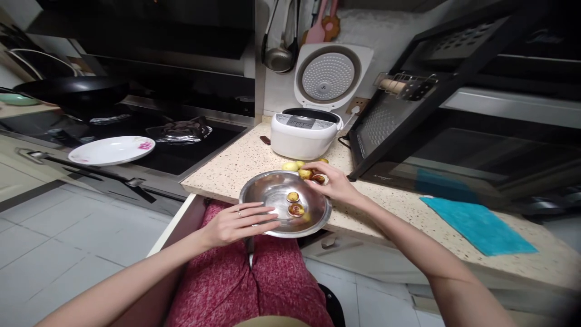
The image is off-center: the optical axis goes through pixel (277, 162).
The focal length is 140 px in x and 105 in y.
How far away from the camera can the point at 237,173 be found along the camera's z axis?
0.44m

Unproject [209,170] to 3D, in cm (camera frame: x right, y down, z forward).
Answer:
(-20.9, 3.4, 43.6)

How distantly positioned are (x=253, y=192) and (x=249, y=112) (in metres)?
0.80

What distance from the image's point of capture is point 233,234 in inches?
9.05

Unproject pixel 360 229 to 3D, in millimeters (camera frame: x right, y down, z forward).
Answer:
(190, 204, 327)

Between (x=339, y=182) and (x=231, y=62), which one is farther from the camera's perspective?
(x=231, y=62)

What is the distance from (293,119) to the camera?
421mm

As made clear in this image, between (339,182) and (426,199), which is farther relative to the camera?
(426,199)

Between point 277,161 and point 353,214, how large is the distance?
0.986 feet

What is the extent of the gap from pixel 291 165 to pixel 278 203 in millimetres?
153

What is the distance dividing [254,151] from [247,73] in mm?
397

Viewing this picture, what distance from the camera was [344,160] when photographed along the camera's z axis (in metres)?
0.56

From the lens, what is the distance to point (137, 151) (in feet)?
1.54

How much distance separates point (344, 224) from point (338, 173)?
17.0 centimetres

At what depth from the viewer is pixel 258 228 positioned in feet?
0.80

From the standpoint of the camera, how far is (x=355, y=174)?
44.8 cm

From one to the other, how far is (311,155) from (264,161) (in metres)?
0.17

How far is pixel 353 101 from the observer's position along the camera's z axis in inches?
24.38

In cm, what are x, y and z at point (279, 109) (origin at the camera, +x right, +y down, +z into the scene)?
(0.8, -36.4, 74.3)

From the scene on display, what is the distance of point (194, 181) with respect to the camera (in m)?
0.39

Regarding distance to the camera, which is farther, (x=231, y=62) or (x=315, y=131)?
(x=231, y=62)

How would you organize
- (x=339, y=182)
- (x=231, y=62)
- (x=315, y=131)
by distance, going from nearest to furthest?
(x=339, y=182) → (x=315, y=131) → (x=231, y=62)

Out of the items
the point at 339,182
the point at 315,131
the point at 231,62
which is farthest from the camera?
the point at 231,62
